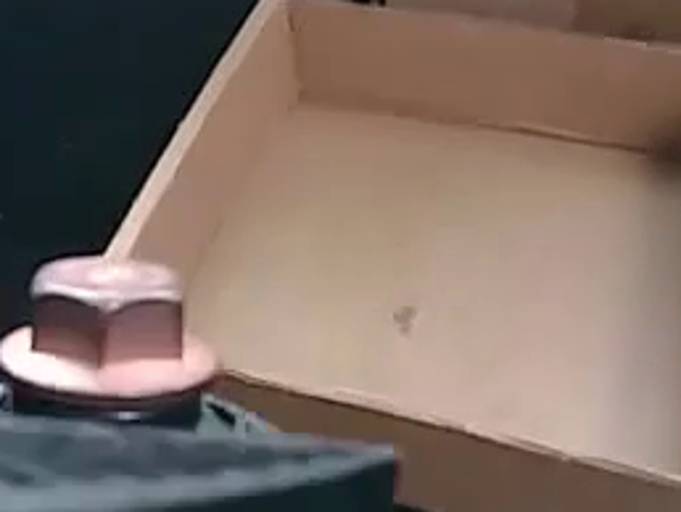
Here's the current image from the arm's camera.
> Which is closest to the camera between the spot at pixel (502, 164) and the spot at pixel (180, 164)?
Comparing how far the spot at pixel (502, 164) and the spot at pixel (180, 164) are from the camera, the nearer is the spot at pixel (180, 164).
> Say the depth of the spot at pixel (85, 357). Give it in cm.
The image puts the spot at pixel (85, 357) at a depth of 11.2cm.
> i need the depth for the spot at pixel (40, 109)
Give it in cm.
The range from the camera to the spot at pixel (40, 109) is 41.5cm.
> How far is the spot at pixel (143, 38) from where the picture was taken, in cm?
From where the picture was taken, the spot at pixel (143, 38) is about 44.6cm away.
